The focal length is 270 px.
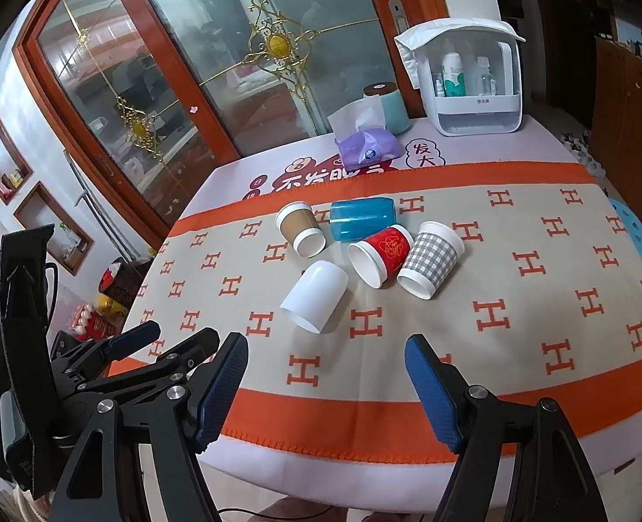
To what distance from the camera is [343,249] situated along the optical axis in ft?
1.573

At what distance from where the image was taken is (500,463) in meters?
0.190

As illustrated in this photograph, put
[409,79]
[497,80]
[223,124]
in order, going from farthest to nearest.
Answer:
[223,124]
[409,79]
[497,80]

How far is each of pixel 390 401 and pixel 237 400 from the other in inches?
9.09

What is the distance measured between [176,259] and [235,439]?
52.0 cm

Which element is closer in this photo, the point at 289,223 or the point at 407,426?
the point at 407,426

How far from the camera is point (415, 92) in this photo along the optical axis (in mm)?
676

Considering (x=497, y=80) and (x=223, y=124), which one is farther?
(x=223, y=124)

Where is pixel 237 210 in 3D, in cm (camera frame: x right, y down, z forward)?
(-22.8, -13.9, 69.7)

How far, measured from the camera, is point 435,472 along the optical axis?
0.216 m

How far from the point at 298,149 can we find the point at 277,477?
857 mm

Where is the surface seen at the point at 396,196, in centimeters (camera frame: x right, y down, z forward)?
(15.3, -13.2, 52.0)

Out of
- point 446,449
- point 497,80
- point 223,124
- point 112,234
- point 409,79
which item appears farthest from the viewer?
point 112,234

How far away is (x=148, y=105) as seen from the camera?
0.840m

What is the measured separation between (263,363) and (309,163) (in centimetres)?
55.5

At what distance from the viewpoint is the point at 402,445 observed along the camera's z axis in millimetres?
253

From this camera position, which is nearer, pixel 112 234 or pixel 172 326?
pixel 172 326

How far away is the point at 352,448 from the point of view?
27.0 centimetres

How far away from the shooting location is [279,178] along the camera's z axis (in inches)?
28.64

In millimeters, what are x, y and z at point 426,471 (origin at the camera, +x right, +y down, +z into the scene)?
(123, 244, 221)

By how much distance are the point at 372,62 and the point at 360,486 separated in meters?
0.992

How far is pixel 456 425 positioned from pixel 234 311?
0.461m

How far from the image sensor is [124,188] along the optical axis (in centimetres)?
113.9
